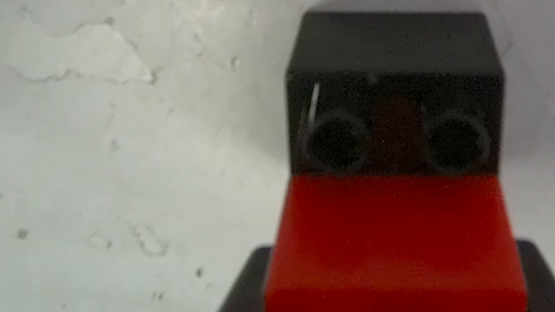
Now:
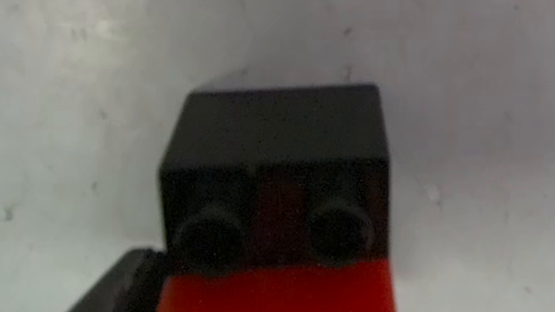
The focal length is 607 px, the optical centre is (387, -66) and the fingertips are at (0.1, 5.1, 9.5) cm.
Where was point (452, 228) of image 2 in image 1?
out of view
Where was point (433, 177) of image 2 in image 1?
out of view
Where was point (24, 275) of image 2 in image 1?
[161, 138]
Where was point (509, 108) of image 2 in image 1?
out of view
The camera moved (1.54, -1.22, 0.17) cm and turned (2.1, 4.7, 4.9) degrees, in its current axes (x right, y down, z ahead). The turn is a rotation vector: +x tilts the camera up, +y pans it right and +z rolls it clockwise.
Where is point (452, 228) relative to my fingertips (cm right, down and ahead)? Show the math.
Same point in image 1: out of view, so can't triangulate
Depth by eye ~ 11.1 cm
Right of the camera ~ 1.2 cm
Down from the camera ~ 5.0 cm
From the fingertips = (right, down, depth) - fingertips = (1.2, 5.0, 11.1) - (0.1, 5.1, 9.5) = (1.1, -0.1, 1.6) cm
Between the fingers? maybe
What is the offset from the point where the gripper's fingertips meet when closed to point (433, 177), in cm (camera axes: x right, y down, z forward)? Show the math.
Same point in image 1: out of view, so can't triangulate
Depth by eye ~ 10.8 cm
Right of the camera ~ 0.8 cm
Down from the camera ~ 4.0 cm
From the fingertips = (right, down, depth) - fingertips = (0.8, 4.0, 10.8) - (0.1, 5.1, 9.5) = (0.7, -1.1, 1.3) cm
Between the fingers? no
